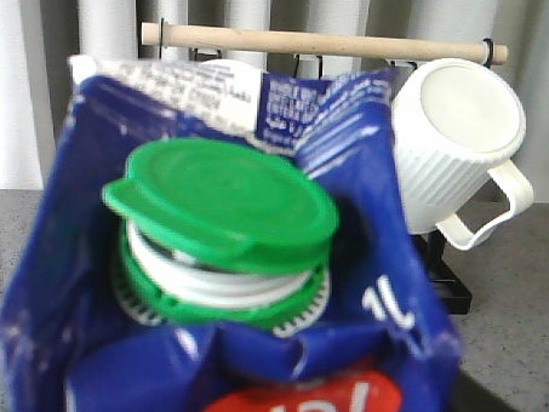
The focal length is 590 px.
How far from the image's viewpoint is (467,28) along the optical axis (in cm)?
54.3

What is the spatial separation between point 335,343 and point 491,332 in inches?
14.71

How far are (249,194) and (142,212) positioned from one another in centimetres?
1.6

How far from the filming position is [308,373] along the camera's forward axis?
68mm

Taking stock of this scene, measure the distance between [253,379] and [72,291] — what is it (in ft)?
0.077

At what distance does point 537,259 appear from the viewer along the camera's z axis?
517mm

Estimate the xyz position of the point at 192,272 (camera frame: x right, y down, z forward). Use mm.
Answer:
(-10, 8, 73)

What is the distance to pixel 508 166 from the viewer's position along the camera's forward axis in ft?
1.150

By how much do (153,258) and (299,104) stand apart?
43 millimetres

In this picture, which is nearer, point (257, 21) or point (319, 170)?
point (319, 170)

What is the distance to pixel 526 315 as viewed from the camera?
1.417 ft

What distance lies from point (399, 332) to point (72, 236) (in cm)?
4.2

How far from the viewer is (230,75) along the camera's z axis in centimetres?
10.3

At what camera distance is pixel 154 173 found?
8.0cm

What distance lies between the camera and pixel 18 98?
516 mm

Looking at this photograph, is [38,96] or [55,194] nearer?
[55,194]

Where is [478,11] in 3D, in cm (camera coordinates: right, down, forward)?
(18.0, -17.2, 53.5)

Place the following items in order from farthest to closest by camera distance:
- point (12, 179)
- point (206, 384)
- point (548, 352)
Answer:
point (12, 179) → point (548, 352) → point (206, 384)

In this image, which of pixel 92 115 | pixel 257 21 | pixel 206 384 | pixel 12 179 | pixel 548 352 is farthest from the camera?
pixel 12 179

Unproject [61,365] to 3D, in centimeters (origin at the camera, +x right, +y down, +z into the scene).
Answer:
(-2.3, 1.7, 6.3)

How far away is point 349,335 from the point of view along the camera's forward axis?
6.9 cm

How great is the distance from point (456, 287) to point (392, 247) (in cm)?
38.9

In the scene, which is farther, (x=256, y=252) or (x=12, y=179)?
(x=12, y=179)
